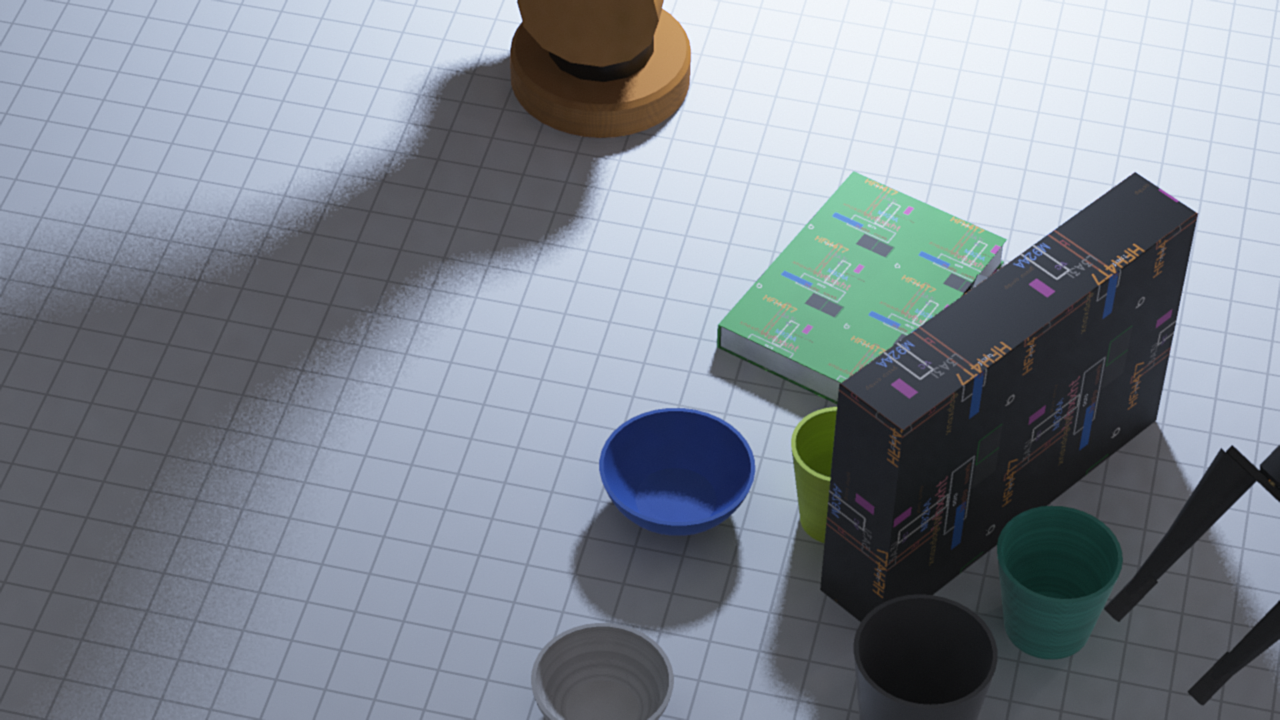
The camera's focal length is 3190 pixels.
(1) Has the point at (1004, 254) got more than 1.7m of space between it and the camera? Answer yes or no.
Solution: Yes.
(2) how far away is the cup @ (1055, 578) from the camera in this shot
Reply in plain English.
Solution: The cup @ (1055, 578) has a depth from the camera of 2.14m.
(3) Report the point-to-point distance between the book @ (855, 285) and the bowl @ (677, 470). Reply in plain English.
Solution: In the real scene, the book @ (855, 285) and the bowl @ (677, 470) are separated by 0.21m, point to point.
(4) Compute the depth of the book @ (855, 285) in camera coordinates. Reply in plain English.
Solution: The distance from the camera to the book @ (855, 285) is 2.32m.
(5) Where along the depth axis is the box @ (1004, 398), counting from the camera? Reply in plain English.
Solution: From the lens, the box @ (1004, 398) is about 2.06m away.
